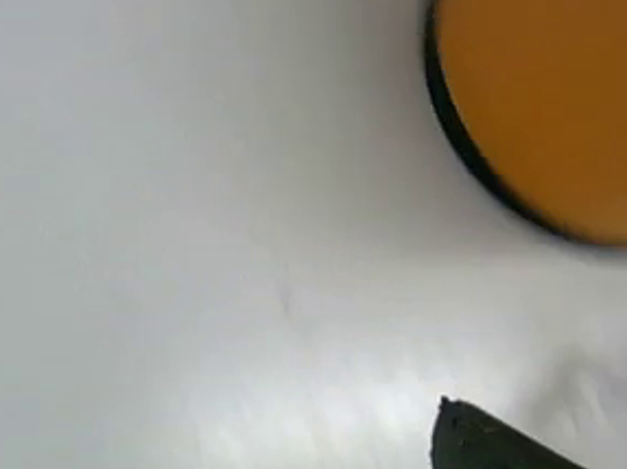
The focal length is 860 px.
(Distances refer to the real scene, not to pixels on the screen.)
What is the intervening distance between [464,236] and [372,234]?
55 mm

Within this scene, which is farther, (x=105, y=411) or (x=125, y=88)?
(x=125, y=88)

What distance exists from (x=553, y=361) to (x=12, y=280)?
0.962 feet

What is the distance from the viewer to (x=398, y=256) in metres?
0.472

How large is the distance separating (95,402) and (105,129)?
0.140 m

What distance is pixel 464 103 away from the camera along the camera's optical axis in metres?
0.490

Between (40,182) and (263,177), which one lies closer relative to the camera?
(40,182)

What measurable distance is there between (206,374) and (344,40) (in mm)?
209

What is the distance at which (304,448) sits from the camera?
0.422 metres

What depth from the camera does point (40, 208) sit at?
0.414m

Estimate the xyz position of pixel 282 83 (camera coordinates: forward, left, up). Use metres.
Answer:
(0.479, 0.018, 0.082)

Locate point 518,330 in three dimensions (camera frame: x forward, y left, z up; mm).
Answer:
(482, -112, -54)

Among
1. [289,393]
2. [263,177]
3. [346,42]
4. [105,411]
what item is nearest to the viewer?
[105,411]

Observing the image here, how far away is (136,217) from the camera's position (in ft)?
1.407

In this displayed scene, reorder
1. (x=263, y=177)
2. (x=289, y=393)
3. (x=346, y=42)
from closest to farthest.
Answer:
(x=289, y=393) → (x=263, y=177) → (x=346, y=42)

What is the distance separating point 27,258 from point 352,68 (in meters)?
0.212

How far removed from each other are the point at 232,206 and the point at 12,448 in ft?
0.540

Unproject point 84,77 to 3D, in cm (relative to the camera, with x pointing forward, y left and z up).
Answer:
(44.2, 11.9, 8.1)

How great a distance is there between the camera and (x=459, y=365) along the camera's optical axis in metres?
0.464

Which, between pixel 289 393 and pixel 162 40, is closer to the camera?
pixel 289 393

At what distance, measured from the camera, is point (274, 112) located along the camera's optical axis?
18.59 inches

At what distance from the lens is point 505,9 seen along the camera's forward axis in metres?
0.452

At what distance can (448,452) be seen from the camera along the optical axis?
14.2 cm
